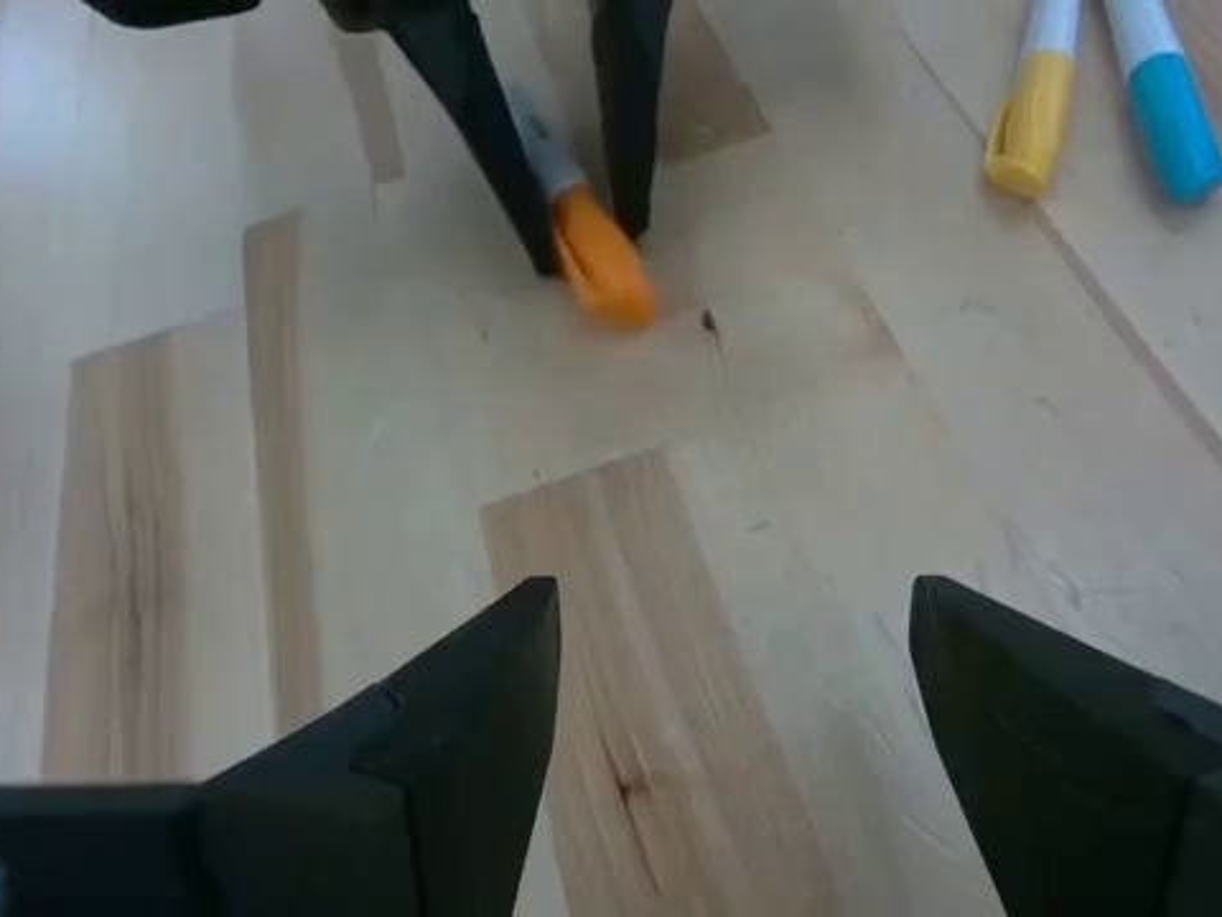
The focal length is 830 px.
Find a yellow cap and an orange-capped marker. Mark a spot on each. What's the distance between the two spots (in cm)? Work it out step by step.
Yellow cap: at (1029, 126), depth ≈ 17.9 cm
Orange-capped marker: at (599, 258), depth ≈ 17.7 cm
Offset in the image plane ≈ 9.8 cm
Depth offset = 17.9 − 17.7 = 0.2 cm
Total distance = √(offset in the image plane² + depth offset²) = √(9.8² + 0.2²) = 9.8 cm
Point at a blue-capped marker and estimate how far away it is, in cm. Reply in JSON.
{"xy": [1167, 100], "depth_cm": 17.7}
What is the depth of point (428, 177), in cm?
21.1
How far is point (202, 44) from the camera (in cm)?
25.4
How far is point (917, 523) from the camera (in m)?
0.149
